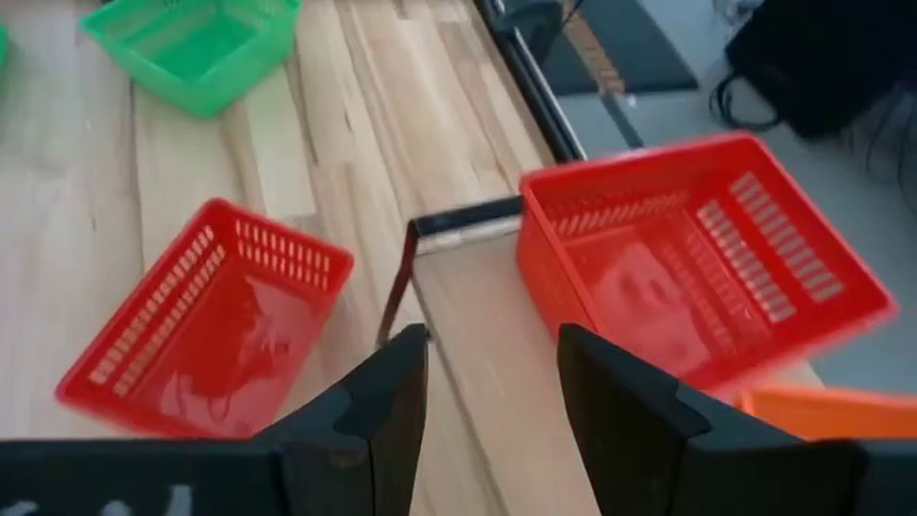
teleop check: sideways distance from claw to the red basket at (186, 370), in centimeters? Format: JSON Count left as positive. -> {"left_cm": 20}
